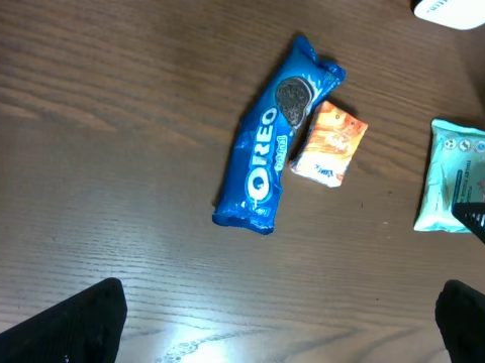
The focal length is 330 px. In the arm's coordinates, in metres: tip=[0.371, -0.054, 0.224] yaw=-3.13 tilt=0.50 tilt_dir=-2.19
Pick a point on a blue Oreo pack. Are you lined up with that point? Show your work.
Blue Oreo pack: at (307, 79)
Spot straight below the gripper: (204, 203)
Gap right in the image ≈ 0.091 m
Gap up in the image ≈ 0.118 m
Image right, in the arm's axes = (cos(yaw), sin(yaw)) = (cos(-3.13), sin(-3.13)) = (-1.000, -0.012)
Image up, in the arm's axes = (-sin(yaw), cos(yaw)) = (0.012, -1.000)
Move = gap right × image right + gap up × image up = 0.091 × (-1.000, -0.012) + 0.118 × (0.012, -1.000) = (-0.090, -0.119) m
Goal = tip + move = (0.371, -0.054) + (-0.090, -0.119) = (0.281, -0.173) m
Distance to move = √((-0.090)² + (-0.119)²) = 0.149 m
Lined up (within 0.02 m)? 0.149 ≥ 0.02, so no
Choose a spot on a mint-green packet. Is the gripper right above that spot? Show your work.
Mint-green packet: at (469, 149)
Spot straight below the gripper: (204, 203)
Gap right in the image ≈ 0.296 m
Gap up in the image ≈ 0.058 m
Image right, in the arm's axes = (cos(yaw), sin(yaw)) = (cos(-3.13), sin(-3.13)) = (-1.000, -0.012)
Image up, in the arm's axes = (-sin(yaw), cos(yaw)) = (0.012, -1.000)
Move = gap right × image right + gap up × image up = 0.296 × (-1.000, -0.012) + 0.058 × (0.012, -1.000) = (-0.295, -0.062) m
Goal = tip + move = (0.371, -0.054) + (-0.295, -0.062) = (0.076, -0.116) m
Distance to move = √((-0.295)² + (-0.062)²) = 0.301 m
Lined up (within 0.02 m)? 0.301 ≥ 0.02, so no
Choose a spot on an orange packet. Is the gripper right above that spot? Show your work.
Orange packet: at (320, 164)
Spot straight below the gripper: (204, 203)
Gap right in the image ≈ 0.107 m
Gap up in the image ≈ 0.039 m
Image right, in the arm's axes = (cos(yaw), sin(yaw)) = (cos(-3.13), sin(-3.13)) = (-1.000, -0.012)
Image up, in the arm's axes = (-sin(yaw), cos(yaw)) = (0.012, -1.000)
Move = gap right × image right + gap up × image up = 0.107 × (-1.000, -0.012) + 0.039 × (0.012, -1.000) = (-0.107, -0.040) m
Goal = tip + move = (0.371, -0.054) + (-0.107, -0.040) = (0.264, -0.094) m
Distance to move = √((-0.107)² + (-0.040)²) = 0.114 m
Lined up (within 0.02 m)? 0.114 ≥ 0.02, so no
